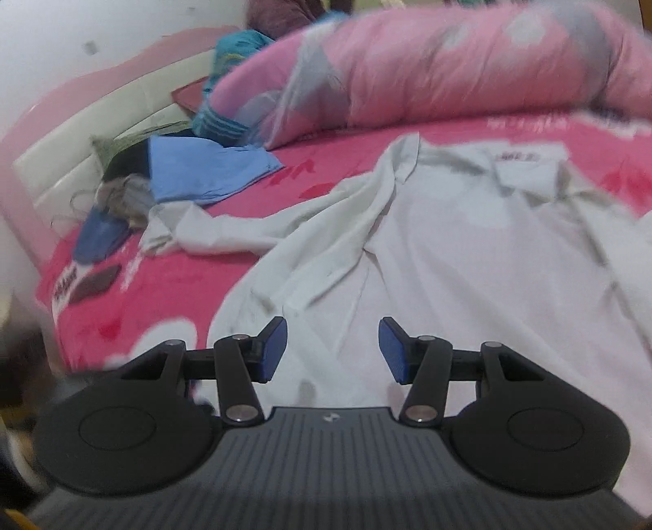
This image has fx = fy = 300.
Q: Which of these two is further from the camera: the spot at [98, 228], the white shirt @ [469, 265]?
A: Probably the spot at [98, 228].
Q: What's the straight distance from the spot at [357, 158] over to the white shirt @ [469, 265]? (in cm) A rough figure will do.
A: approx 34 cm
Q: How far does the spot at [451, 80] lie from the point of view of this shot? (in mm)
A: About 465 mm.
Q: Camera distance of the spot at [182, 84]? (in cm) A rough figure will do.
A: Roughly 112 cm from the viewpoint.
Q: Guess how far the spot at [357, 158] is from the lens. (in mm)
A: The camera is 533 mm from the spot at [357, 158].
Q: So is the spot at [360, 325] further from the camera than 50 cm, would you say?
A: nope
